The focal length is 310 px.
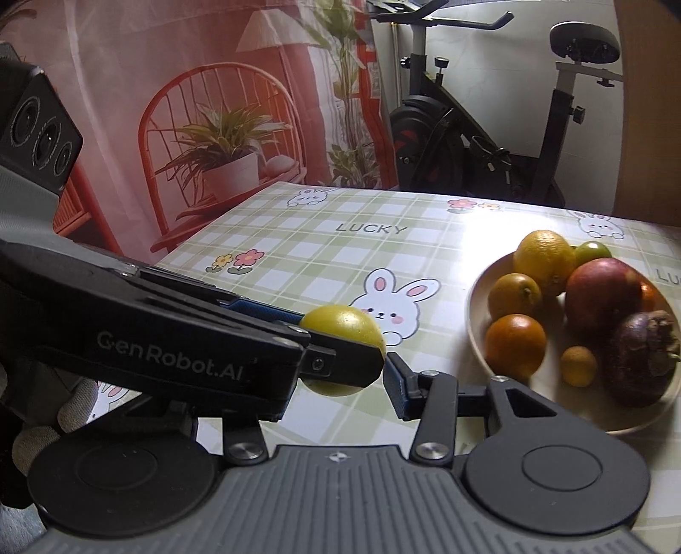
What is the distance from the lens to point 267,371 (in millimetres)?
64

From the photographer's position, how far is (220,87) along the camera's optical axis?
595mm

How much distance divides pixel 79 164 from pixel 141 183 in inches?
6.13

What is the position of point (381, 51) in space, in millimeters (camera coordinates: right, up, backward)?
(192, 1022, -1141)

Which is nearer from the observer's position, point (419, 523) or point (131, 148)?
point (419, 523)

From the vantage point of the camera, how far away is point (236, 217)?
20.86 inches

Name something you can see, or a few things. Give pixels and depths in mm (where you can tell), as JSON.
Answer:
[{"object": "fruit", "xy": [345, 333]}, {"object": "exercise bike", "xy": [490, 141]}, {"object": "plate", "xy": [473, 324], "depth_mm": 213}]

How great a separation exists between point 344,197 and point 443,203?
0.162m

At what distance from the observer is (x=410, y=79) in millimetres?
1029

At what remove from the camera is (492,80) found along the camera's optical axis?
100.0cm

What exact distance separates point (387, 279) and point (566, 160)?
1173 millimetres

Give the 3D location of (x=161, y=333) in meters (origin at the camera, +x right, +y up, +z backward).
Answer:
(-0.033, -0.010, -0.052)

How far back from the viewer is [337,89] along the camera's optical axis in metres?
0.858

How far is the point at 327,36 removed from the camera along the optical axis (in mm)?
748

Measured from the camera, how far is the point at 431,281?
292mm

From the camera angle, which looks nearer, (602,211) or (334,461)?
(334,461)

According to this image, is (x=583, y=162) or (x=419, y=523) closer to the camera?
(x=419, y=523)

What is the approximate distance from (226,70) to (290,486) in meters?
0.793
